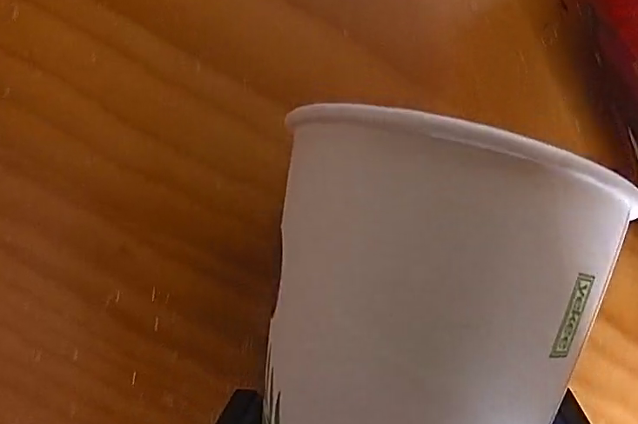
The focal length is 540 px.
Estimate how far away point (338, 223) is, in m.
0.078
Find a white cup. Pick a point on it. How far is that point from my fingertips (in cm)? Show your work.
Where the fingertips would meet: pixel (396, 402), depth: about 13.1 cm
White cup: pixel (423, 361), depth: about 7.7 cm
Ahead = object depth - fingertip depth = 7.7 - 13.1 = -5.4 cm
Right of the fingertips: about 0.4 cm
Down from the fingertips: about -2.1 cm
Straight-line distance = sqrt(ahead^2 + right^2 + down^2) = sqrt((-5.4)^2 + 0.4^2 + (-2.1)^2) = 5.8 cm
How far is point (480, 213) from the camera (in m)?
0.072
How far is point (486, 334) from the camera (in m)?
0.076
